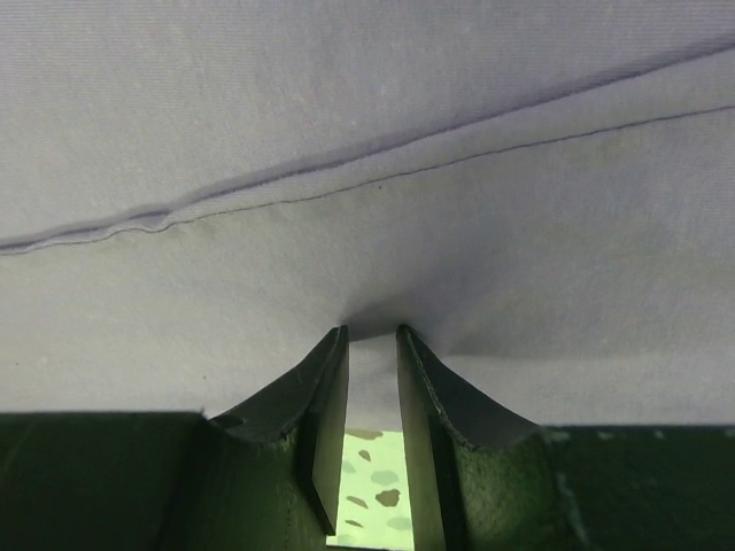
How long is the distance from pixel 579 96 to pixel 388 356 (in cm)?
9.9

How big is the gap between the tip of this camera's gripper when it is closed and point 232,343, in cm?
5.8

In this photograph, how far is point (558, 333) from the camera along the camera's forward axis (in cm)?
14.2

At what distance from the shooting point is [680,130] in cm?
10.3

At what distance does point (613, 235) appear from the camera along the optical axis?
0.390 feet

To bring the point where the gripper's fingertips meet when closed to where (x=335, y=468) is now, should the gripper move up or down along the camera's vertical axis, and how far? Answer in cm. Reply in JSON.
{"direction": "down", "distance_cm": 3.0}

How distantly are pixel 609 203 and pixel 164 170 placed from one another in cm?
12.5

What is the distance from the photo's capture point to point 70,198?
0.147 meters

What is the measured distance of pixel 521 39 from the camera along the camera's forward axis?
9.8 centimetres

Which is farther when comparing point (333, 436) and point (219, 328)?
point (219, 328)

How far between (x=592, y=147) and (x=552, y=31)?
0.029 metres

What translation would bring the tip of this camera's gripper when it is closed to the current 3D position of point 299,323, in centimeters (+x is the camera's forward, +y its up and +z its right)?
(0.8, 0.4, -2.6)

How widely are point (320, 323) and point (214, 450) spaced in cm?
11.5

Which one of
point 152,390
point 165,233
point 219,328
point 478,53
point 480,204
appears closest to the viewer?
point 478,53

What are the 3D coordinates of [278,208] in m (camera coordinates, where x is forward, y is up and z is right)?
(0.133, 0.022, -0.029)

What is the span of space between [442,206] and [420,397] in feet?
0.185

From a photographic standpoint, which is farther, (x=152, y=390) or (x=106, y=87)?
(x=152, y=390)

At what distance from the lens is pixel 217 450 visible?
4.1cm

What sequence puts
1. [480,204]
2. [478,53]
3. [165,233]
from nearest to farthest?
[478,53] → [480,204] → [165,233]

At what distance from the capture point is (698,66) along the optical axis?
93 mm

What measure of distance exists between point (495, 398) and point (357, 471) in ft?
0.294

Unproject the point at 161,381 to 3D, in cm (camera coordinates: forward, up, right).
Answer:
(19.9, -4.4, -9.6)

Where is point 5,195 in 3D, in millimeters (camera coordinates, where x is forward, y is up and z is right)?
(150, 29, -125)

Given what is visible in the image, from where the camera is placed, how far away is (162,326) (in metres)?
0.175

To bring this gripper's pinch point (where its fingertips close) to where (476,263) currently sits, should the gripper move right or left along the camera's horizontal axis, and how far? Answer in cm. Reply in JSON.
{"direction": "right", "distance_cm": 3.1}

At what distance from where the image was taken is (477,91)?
0.351 feet

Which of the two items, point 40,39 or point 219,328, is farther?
point 219,328
